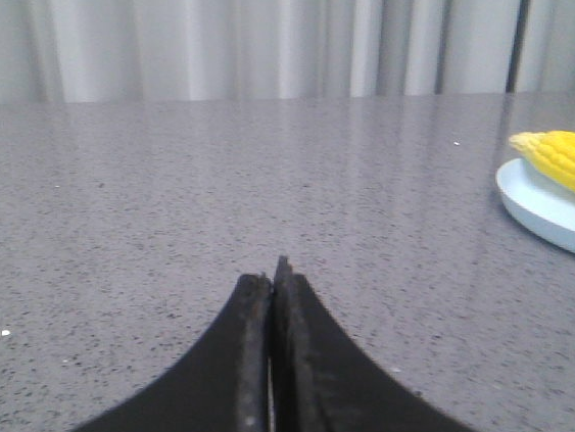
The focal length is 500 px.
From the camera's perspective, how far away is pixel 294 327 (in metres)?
0.093

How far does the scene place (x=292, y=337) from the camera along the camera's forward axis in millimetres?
91

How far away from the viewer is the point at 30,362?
234 millimetres

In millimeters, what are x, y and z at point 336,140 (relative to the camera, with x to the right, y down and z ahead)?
(54, -83, 550)

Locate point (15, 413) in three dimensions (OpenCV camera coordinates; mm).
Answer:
(-112, 81, 208)

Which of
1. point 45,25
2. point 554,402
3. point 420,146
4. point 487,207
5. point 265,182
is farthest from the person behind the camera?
point 45,25

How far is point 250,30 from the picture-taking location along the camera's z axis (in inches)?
27.54

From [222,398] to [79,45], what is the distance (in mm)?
699

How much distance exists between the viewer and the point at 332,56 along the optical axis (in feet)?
2.409

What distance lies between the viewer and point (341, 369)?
0.079 metres

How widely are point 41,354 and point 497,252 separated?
273 millimetres

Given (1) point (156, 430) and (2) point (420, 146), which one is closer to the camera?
(1) point (156, 430)

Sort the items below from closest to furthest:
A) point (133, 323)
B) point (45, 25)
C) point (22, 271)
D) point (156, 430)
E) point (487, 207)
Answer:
point (156, 430) → point (133, 323) → point (22, 271) → point (487, 207) → point (45, 25)

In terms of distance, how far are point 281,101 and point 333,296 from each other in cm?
48.6

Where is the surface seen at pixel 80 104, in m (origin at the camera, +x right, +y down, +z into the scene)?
(-0.291, -0.156, 0.693)

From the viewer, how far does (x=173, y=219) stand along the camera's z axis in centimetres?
37.1

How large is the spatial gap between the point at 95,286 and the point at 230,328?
8.82 inches

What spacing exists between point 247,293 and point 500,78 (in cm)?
77.6

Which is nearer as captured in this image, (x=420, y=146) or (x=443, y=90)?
(x=420, y=146)

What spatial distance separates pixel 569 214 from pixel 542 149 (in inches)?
2.39

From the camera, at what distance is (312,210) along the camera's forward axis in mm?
387

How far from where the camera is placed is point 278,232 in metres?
0.354

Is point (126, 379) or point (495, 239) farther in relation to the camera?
point (495, 239)
